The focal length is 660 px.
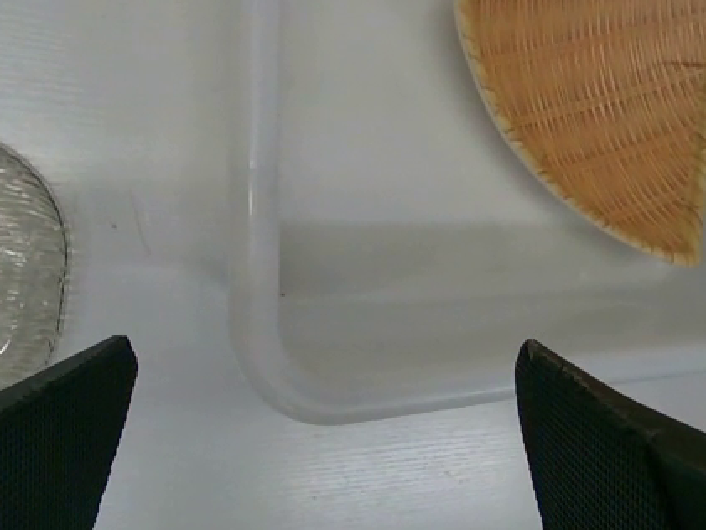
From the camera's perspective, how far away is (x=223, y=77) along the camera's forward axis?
0.356 meters

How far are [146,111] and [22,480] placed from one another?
0.274 metres

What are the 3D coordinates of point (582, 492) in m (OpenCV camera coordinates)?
(0.037, 0.036, 0.104)

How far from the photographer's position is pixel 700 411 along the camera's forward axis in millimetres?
529

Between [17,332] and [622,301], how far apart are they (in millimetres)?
399

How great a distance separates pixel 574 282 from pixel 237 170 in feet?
0.993

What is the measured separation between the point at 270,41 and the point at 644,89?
0.315m

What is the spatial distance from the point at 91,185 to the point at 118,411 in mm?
224

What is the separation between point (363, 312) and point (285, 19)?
174 mm

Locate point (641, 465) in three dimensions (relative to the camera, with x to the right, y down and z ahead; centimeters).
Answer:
(3.7, 2.6, 8.4)

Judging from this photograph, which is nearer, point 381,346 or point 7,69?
point 7,69

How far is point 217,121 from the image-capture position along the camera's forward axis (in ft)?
1.166

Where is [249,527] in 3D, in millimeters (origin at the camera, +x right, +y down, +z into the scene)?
(-60, 153, 379)

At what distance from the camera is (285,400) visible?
0.822ft

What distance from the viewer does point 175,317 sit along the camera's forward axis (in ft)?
1.160

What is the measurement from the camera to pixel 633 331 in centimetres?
36.9

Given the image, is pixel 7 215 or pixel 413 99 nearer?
pixel 7 215

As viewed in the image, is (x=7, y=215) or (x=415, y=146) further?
(x=415, y=146)

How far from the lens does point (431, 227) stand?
41.3cm

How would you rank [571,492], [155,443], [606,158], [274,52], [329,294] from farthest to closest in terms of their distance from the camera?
[606,158]
[329,294]
[155,443]
[274,52]
[571,492]

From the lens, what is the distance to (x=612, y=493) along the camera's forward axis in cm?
9.2

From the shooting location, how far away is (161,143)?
34.5 centimetres

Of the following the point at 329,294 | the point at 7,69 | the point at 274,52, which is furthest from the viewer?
the point at 329,294
